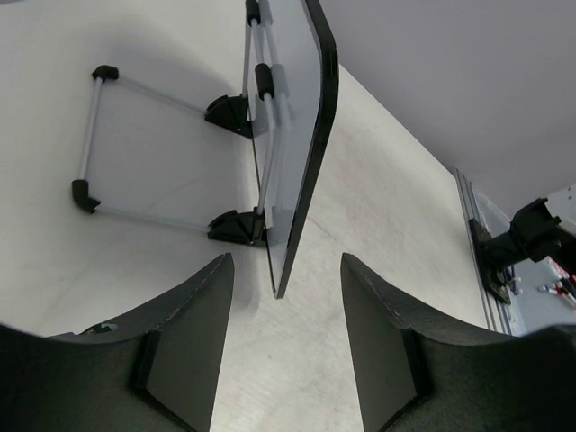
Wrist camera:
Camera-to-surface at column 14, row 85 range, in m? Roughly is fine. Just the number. 0.26
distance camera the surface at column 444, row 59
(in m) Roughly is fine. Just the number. 0.78
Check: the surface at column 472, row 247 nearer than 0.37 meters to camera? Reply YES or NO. NO
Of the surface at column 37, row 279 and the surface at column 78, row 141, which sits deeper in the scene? surface at column 78, row 141
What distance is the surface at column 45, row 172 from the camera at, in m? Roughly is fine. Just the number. 0.24
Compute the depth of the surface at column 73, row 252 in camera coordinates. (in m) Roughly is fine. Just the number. 0.23
